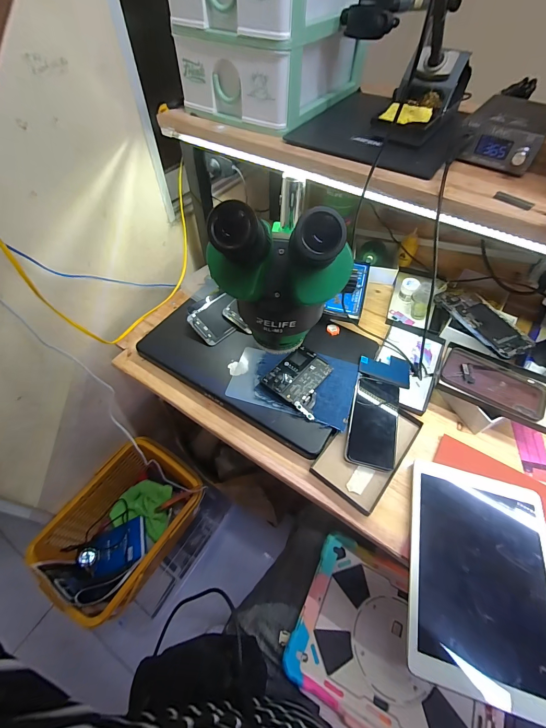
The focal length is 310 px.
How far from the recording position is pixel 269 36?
0.348 m

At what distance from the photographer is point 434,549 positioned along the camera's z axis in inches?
15.35

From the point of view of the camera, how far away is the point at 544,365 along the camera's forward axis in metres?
0.569

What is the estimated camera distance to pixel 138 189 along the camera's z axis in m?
0.548

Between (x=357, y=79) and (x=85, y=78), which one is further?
(x=357, y=79)

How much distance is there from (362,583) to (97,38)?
828mm

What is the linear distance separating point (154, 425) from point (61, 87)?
69.8 cm

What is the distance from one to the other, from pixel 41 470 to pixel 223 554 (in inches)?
20.31

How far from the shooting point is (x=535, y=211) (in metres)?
0.320

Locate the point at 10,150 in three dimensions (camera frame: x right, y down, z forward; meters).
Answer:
(-0.318, -0.258, 0.378)

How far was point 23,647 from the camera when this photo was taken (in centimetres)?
81.8

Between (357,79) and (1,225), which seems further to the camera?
(357,79)

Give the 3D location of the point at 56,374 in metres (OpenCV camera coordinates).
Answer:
(-0.401, 0.020, 0.578)

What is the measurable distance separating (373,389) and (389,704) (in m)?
0.400

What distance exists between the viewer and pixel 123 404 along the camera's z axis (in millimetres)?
786

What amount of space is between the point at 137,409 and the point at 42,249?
17.96 inches

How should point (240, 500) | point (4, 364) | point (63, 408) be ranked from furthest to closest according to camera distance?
point (240, 500)
point (63, 408)
point (4, 364)

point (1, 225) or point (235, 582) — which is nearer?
point (1, 225)

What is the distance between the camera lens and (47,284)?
509 mm

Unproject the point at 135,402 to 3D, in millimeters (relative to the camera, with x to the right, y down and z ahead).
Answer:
(-356, 101, 808)

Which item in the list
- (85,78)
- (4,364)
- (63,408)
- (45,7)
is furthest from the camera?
(63,408)

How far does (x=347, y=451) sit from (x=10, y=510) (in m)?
0.673

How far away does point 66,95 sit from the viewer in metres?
0.404
